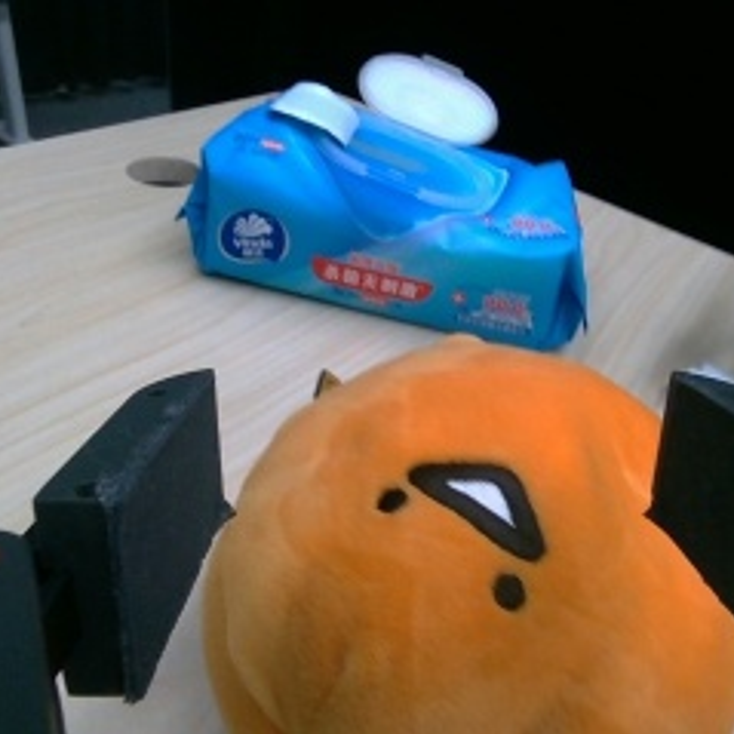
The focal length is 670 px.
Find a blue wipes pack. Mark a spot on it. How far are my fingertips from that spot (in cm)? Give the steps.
Where the fingertips would meet: at (437, 413), depth ~ 11.4 cm
Blue wipes pack: at (354, 207), depth ~ 31.7 cm
Forward = object depth - fingertip depth = 31.7 - 11.4 = 20.3 cm
Right of the fingertips ~ -2.2 cm
Down from the fingertips ~ -8.4 cm
Distance = sqrt(forward**2 + right**2 + down**2) = sqrt(20.3**2 + (-2.2)**2 + (-8.4)**2) = 22.1 cm
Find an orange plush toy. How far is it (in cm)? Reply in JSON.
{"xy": [456, 591], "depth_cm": 11.3}
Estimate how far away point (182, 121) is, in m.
0.517
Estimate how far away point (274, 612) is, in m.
0.118
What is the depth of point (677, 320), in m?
0.401
